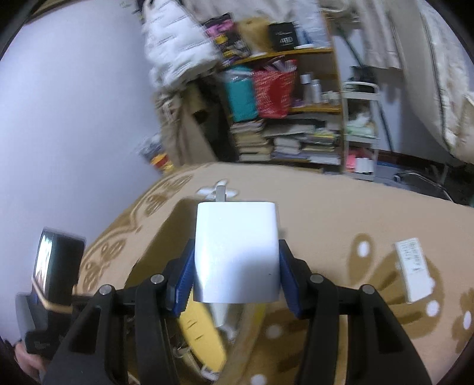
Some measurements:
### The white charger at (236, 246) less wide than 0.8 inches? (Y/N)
N

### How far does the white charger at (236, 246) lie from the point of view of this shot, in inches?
3.9 inches

